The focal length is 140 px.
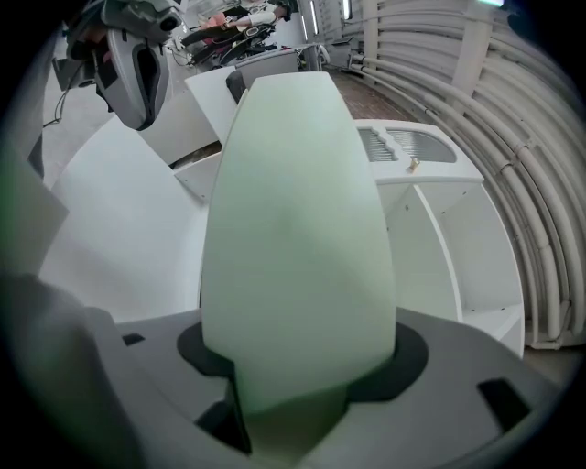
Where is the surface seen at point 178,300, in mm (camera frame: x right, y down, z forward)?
(-480, 273, 426)

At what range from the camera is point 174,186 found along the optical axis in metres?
0.497

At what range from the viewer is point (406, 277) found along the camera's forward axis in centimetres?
31.7

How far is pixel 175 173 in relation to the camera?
1.594 feet

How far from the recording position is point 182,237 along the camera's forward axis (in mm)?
536

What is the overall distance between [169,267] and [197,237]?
0.190 m

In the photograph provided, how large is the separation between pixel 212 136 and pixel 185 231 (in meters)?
0.800

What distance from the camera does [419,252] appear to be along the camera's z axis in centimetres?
25.9

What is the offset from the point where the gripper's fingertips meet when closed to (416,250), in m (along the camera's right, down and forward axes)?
(0.296, -0.012, 0.166)

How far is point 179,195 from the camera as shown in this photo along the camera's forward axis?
0.531 metres

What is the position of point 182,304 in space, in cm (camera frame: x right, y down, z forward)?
(-46.3, 28.9, 43.1)

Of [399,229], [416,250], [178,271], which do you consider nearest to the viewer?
[416,250]

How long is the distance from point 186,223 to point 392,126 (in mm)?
929

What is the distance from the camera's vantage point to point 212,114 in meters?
0.758

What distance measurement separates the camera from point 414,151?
11.11 inches

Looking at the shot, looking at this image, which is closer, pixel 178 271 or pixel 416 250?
pixel 416 250

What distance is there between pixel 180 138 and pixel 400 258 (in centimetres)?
152.9

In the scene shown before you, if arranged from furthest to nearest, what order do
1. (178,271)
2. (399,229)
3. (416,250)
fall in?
(178,271), (399,229), (416,250)

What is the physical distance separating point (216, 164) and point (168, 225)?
336 millimetres

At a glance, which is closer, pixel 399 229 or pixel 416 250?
pixel 416 250

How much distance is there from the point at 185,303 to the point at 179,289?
6.1 centimetres

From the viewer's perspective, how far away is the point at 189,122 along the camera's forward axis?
689 mm

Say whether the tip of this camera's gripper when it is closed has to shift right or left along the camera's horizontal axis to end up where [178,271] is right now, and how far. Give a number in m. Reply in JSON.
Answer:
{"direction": "left", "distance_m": 0.498}

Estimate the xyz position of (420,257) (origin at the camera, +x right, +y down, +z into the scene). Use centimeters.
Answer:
(28.9, 5.7, 25.7)

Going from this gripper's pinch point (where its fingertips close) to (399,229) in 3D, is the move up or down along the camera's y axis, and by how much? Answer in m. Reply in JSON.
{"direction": "up", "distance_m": 0.064}
